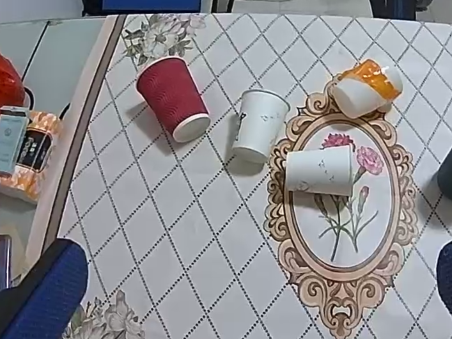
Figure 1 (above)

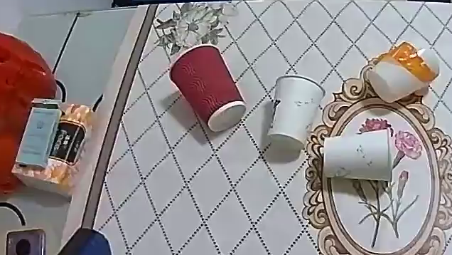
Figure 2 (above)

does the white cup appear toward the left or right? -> right
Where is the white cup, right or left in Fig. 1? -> right
